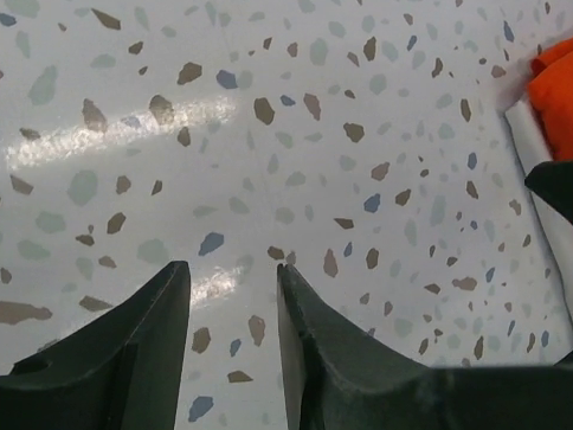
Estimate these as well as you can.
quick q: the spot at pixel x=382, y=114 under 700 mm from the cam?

Yep

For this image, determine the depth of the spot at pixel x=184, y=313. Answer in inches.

It's 5.2 in away.

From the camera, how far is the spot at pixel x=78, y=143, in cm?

Roughly 25.3 cm.

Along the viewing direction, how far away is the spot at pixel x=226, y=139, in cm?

The camera is 29.9 cm from the spot at pixel x=226, y=139.

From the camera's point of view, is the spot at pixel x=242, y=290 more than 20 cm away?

Yep

